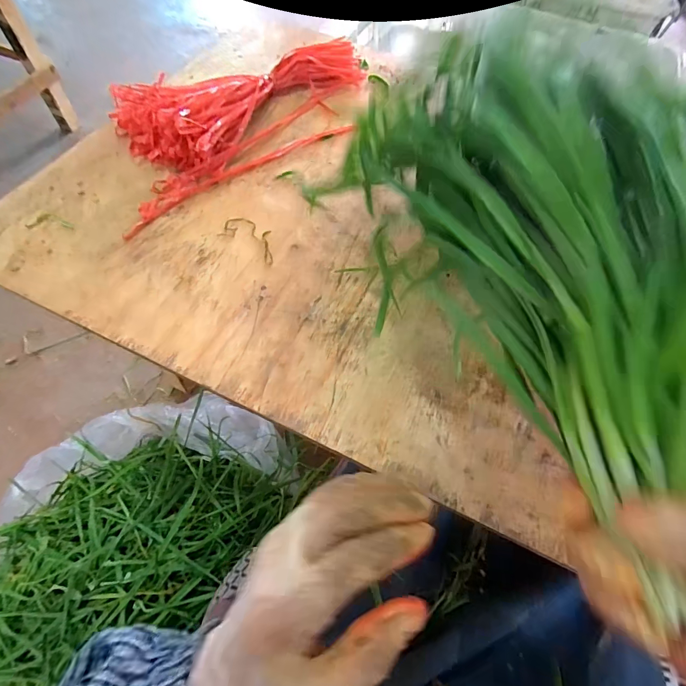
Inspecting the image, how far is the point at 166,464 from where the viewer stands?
61.5 cm

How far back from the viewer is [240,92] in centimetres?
47.5

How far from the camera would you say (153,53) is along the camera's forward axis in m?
1.567

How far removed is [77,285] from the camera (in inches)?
14.32

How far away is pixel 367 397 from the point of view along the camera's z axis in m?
0.328

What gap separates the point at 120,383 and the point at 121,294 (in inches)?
23.09

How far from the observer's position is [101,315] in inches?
13.77

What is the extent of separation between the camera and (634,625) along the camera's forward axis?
0.139 m

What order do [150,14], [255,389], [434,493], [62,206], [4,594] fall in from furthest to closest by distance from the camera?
[150,14], [4,594], [62,206], [255,389], [434,493]

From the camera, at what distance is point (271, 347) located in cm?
34.3

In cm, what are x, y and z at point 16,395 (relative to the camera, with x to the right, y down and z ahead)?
(-70.3, 11.3, 81.2)

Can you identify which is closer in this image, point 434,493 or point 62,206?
point 434,493

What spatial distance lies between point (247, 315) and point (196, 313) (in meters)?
0.048

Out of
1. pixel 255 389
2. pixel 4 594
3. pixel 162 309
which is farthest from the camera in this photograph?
pixel 4 594

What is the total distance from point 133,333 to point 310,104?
0.400 m

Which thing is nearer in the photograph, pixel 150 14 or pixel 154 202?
pixel 154 202

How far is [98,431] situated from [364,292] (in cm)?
54.3

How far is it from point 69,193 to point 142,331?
0.697 feet

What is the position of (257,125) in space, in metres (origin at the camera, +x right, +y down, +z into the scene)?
(-0.112, -0.285, 0.495)

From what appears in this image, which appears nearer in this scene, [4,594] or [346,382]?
[346,382]

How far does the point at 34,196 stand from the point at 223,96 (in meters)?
0.241

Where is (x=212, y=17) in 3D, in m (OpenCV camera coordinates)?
(-0.598, -1.487, 1.724)

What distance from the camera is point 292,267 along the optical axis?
0.388m
